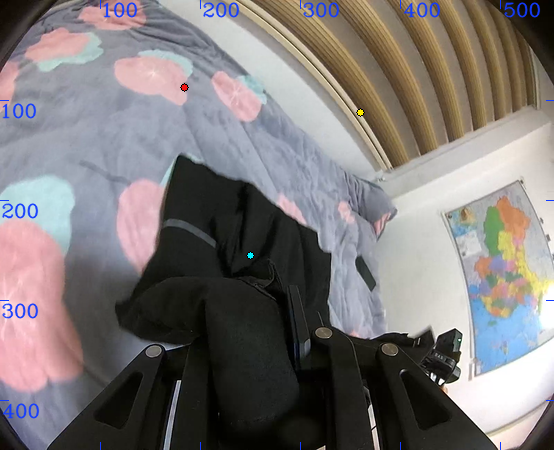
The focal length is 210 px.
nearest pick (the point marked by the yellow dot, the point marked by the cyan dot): point marked by the cyan dot
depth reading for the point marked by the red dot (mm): 423
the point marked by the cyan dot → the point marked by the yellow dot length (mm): 778
